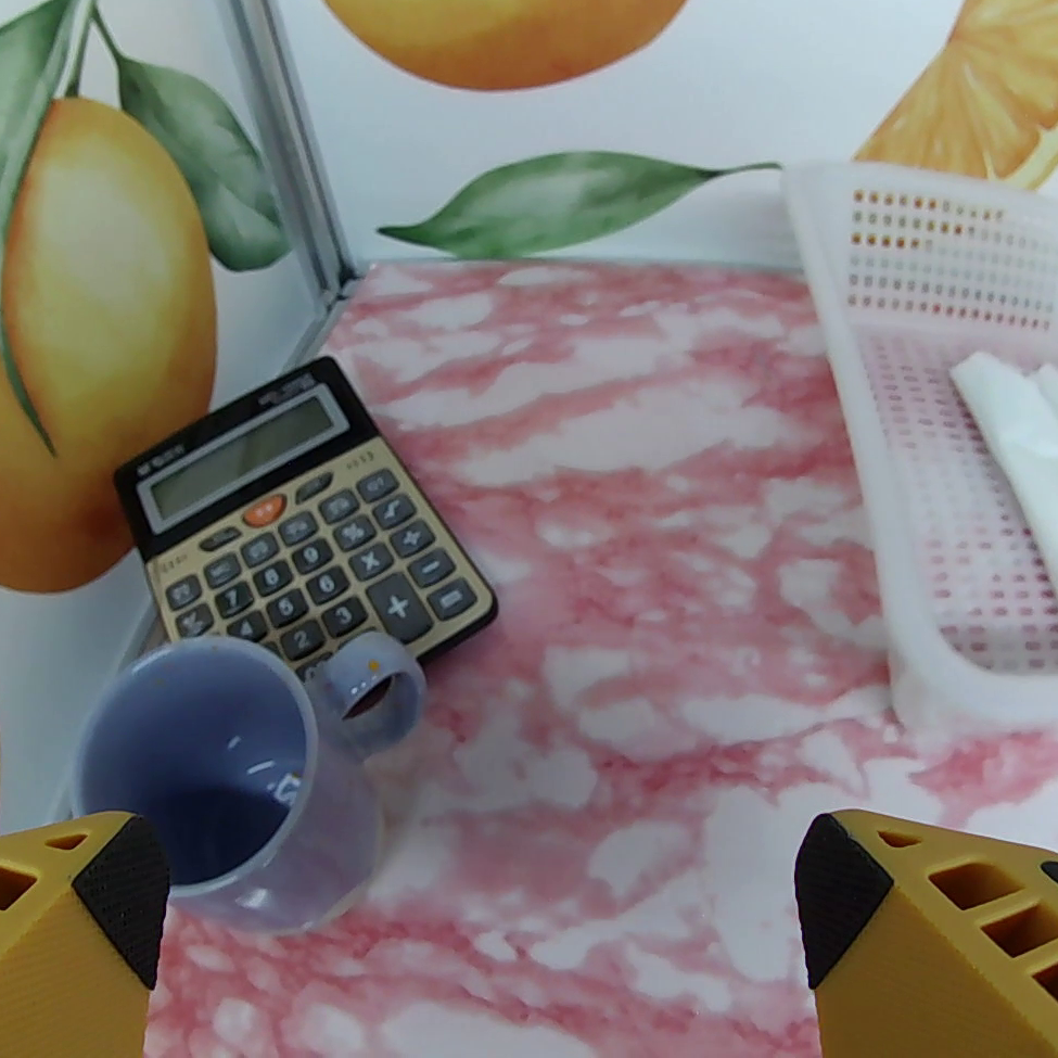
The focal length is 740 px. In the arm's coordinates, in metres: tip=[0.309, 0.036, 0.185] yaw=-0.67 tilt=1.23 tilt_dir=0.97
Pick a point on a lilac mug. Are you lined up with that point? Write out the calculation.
Lilac mug: at (214, 772)
Going straight down, the gripper lands at: (539, 968)
Gap right in the image ≈ -0.118 m
Gap up in the image ≈ 0.073 m
Image right, in the arm's axes = (cos(yaw), sin(yaw)) = (cos(-0.67), sin(-0.67)) = (0.784, -0.621)
Image up, in the arm's axes = (-sin(yaw), cos(yaw)) = (0.621, 0.784)
Move = gap right * image right + gap up * image up = -0.118 * (0.784, -0.621) + 0.073 * (0.621, 0.784) = (-0.047, 0.131) m
Goal = tip + move = (0.309, 0.036) + (-0.047, 0.131) = (0.262, 0.167) m
Distance to move = sqrt((-0.047)^2 + 0.131^2) = 0.139 m
Lined up (within 0.02 m)? 0.139 >= 0.02, so no
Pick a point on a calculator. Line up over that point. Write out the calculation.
Calculator: at (300, 522)
Going straight down, the gripper lands at: (539, 968)
Gap right in the image ≈ -0.099 m
Gap up in the image ≈ 0.206 m
Image right, in the arm's axes = (cos(yaw), sin(yaw)) = (cos(-0.67), sin(-0.67)) = (0.784, -0.621)
Image up, in the arm's axes = (-sin(yaw), cos(yaw)) = (0.621, 0.784)
Move = gap right * image right + gap up * image up = -0.099 * (0.784, -0.621) + 0.206 * (0.621, 0.784) = (0.050, 0.223) m
Goal = tip + move = (0.309, 0.036) + (0.050, 0.223) = (0.359, 0.259) m
Distance to move = sqrt(0.050^2 + 0.223^2) = 0.229 m
Lined up before the move (within 0.02 m)? 0.229 >= 0.02, so no
